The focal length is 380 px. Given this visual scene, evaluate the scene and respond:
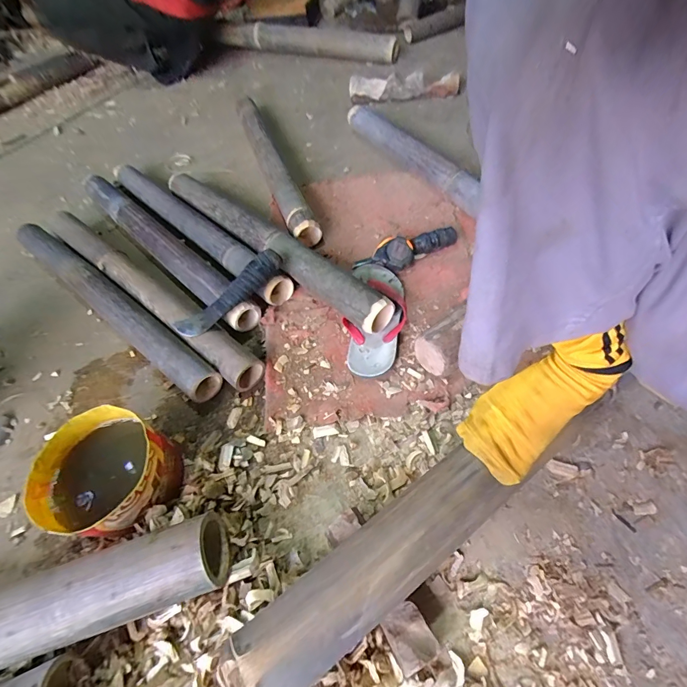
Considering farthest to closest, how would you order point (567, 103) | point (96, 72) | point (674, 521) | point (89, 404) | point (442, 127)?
point (96, 72), point (442, 127), point (89, 404), point (674, 521), point (567, 103)

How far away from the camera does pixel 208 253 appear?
74.8 centimetres

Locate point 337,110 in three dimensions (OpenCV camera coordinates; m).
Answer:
(-0.016, -0.609, 0.998)

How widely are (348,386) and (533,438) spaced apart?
266 mm

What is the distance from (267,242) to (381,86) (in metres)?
0.621

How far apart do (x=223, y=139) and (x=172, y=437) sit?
0.767 meters

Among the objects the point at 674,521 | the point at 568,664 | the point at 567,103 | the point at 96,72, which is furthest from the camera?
the point at 96,72

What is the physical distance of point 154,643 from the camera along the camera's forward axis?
417 mm

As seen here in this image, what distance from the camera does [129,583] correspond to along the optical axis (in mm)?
387

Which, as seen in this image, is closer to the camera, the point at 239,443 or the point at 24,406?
the point at 239,443

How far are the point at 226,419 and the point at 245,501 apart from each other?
0.429ft

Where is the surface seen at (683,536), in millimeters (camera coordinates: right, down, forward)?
(391, 222, 438)

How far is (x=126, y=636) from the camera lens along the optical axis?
42.7 centimetres

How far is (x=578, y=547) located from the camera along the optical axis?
17.52 inches

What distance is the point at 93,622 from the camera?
38.6 centimetres

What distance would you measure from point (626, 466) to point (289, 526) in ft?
1.430

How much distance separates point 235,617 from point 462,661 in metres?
0.243

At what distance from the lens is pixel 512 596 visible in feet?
1.400

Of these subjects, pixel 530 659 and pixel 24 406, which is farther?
pixel 24 406

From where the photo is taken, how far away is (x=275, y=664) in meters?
0.326

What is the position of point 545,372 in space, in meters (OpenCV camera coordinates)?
(0.217, 0.031, 0.410)

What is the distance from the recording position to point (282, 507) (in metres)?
0.504

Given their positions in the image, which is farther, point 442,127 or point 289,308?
point 442,127
